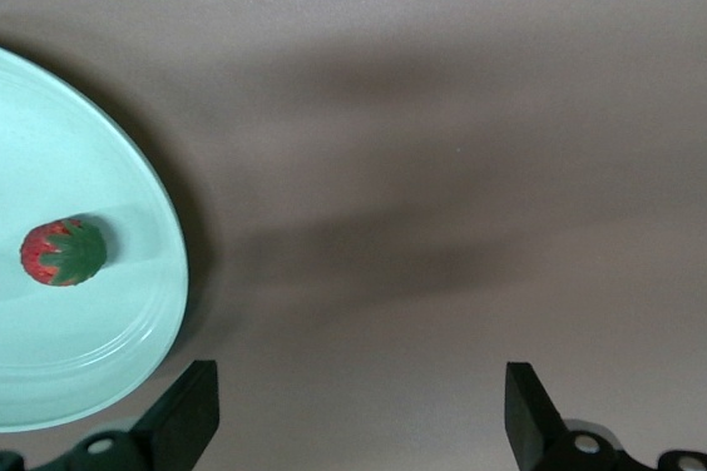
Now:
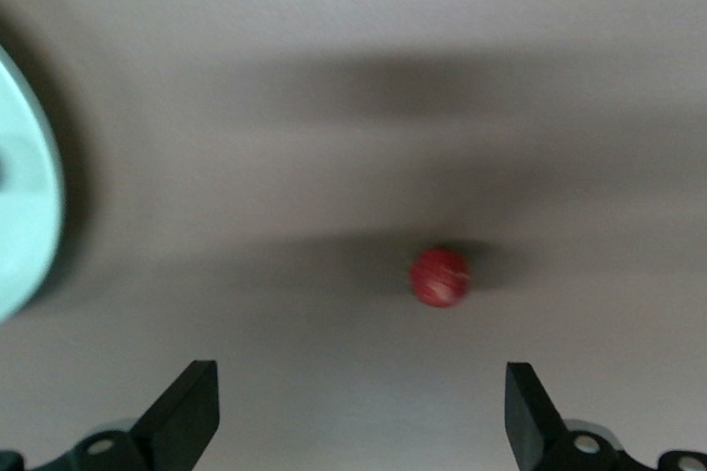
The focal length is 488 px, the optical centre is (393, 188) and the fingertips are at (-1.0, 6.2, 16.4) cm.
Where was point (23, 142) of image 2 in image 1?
[135, 211]
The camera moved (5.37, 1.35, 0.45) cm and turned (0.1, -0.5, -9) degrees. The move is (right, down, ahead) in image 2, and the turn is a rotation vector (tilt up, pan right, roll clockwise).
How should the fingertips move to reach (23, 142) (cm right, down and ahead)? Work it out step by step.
In image 1: (135, 211)
Lens distortion: small
Corrected for the turn = (135, 211) rotated by (-0.1, 0.5, 9) degrees = (140, 172)
Disparity in x = 140 - 23 = 117 px
Pixels from centre = 140 - 393 = -253 px
Depth = (focal length * move right - pixels from centre * move ahead) / disparity = (488 * 5.37 - (-253) * 0.45) / 117 = (2620.56 - (-113.85)) / 117 = 2734.41 / 117 = 23.4 cm
Right of the camera ≈ -18.0 cm
Down from the camera ≈ -2.2 cm
From the fingertips = (right, down, depth) - fingertips = (-18.0, -2.2, 23.4) - (-1.0, 6.2, 16.4) = (-17.0, -8.4, 7.0) cm
Between the fingers? no
